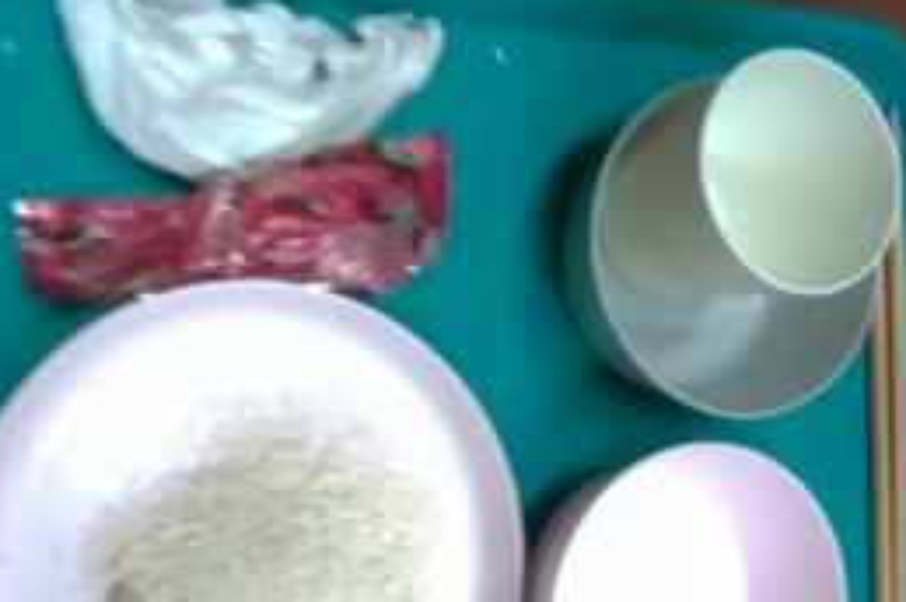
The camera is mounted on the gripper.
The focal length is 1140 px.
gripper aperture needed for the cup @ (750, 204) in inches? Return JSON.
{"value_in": 3.6}
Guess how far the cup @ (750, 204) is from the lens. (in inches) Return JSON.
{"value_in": 13.9}
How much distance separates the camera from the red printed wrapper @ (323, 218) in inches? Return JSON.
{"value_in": 14.6}
